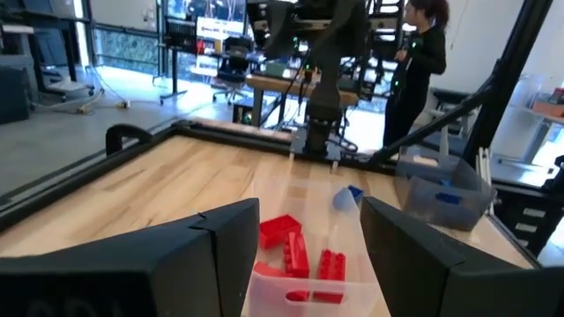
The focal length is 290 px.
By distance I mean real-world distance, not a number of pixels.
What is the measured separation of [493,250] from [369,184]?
9.86 inches

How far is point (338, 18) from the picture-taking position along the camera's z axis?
287 mm

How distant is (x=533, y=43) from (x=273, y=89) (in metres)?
1.557

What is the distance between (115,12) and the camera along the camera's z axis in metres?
4.048

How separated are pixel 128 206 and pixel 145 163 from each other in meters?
0.161

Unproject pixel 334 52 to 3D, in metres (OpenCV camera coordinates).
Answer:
(0.050, -0.111, 0.289)

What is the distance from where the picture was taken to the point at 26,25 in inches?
118.68

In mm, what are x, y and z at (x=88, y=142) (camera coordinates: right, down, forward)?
(-1759, -171, 2533)

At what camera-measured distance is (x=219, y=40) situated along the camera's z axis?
375.4 centimetres

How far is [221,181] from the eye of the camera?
0.550 m

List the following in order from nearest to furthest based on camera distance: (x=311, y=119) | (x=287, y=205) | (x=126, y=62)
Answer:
1. (x=287, y=205)
2. (x=311, y=119)
3. (x=126, y=62)

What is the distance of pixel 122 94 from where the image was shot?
3914 millimetres

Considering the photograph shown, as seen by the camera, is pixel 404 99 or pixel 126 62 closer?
pixel 404 99

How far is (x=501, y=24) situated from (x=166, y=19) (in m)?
4.217

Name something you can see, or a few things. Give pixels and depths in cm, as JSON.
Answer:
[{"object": "person", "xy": [419, 61], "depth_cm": 190.6}]

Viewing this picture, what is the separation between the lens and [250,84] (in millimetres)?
1991

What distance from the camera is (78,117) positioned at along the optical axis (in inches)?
120.79

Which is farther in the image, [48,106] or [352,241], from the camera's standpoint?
[48,106]
